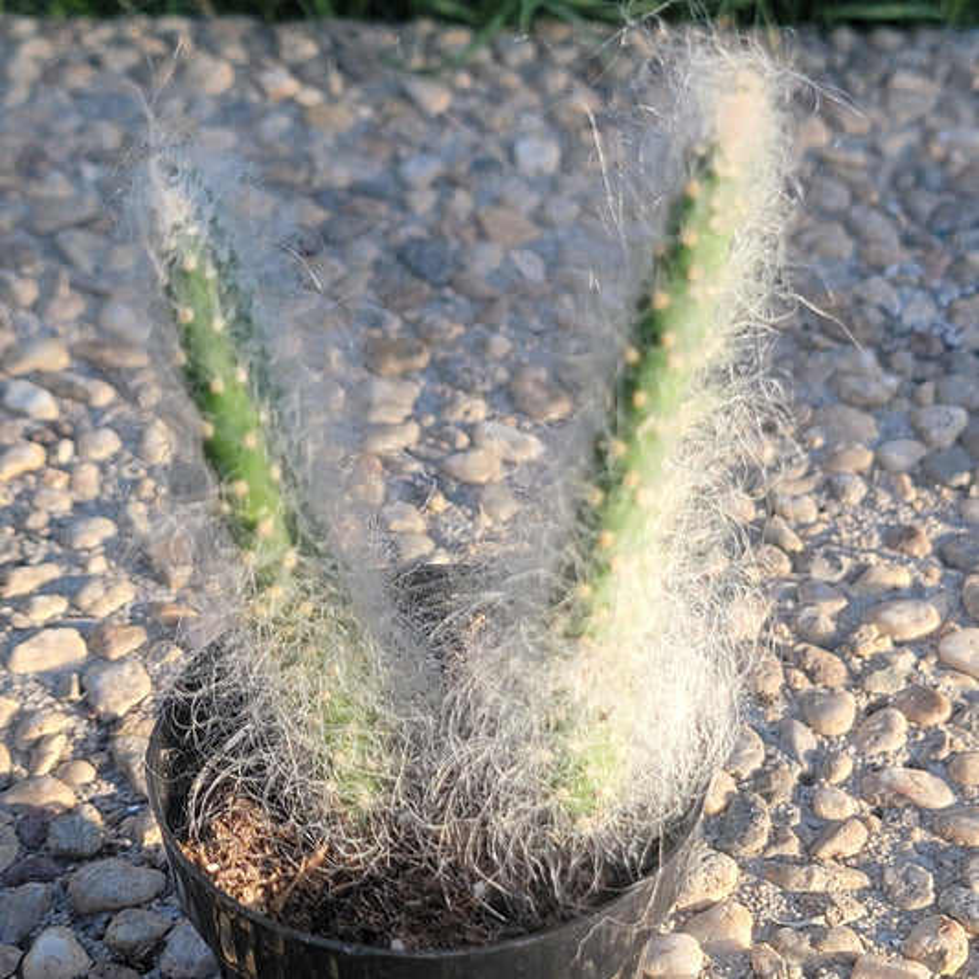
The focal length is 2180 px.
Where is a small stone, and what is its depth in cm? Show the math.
Pixel: (814, 878)
Edge pixels: (763, 873), (869, 882)
Size in pixels = sqrt((869 - 763)^2 + (882 - 873)^2) = 106 px
True size ≈ 1.9 cm
Distance from the camera = focal length * true size / size in pixels = 2180 * 1.9 / 106 = 39.1 cm
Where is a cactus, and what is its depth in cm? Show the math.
Pixel: (656, 438)
Edge pixels: (568, 812), (750, 68)
Size in pixels = sqrt((750 - 568)^2 + (812 - 68)^2) = 766 px
True size ≈ 10.2 cm
Distance from the camera = focal length * true size / size in pixels = 2180 * 10.2 / 766 = 29.0 cm
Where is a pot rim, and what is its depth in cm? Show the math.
Pixel: (405, 952)
Edge pixels: (168, 853), (652, 897)
Size in pixels = sqrt((652 - 168)^2 + (897 - 853)^2) = 486 px
True size ≈ 7.3 cm
Distance from the camera = focal length * true size / size in pixels = 2180 * 7.3 / 486 = 32.7 cm
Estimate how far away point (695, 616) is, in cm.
33.1
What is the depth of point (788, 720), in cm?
42.0
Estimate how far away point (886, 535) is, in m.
0.473
